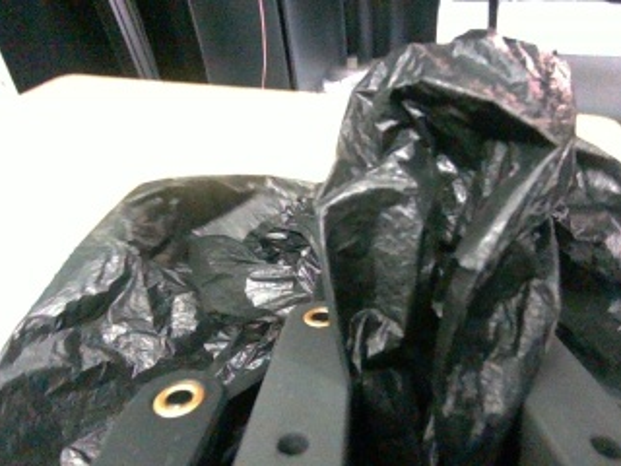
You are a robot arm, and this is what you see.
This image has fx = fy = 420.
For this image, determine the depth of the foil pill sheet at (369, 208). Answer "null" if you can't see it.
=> null
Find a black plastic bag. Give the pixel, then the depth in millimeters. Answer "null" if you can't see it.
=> (441, 253), 65 millimeters
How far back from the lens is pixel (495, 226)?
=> Roughly 58 millimeters.
